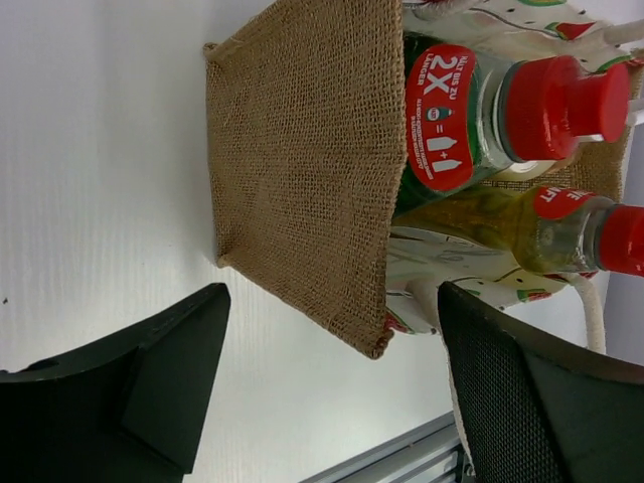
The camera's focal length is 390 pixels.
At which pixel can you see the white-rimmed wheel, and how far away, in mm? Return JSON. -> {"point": null, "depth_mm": null}
Find the canvas bag and give the pixel. Return JSON. -> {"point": [303, 162]}
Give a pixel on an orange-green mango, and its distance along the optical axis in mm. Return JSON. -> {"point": null, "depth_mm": null}
Work out how much farther the spot at pixel (588,252) lies from the camera than the spot at pixel (518,413) does. Report lengths in mm. No need to be exact. Return JSON. -> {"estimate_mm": 91}
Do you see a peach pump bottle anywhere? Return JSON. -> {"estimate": false}
Can you see the dark green bottle? Return JSON. -> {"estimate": true}
Need depth of the spot at pixel (267,175) from the camera. Report lengths in mm. No need to be exact. Return JSON. -> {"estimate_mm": 200}
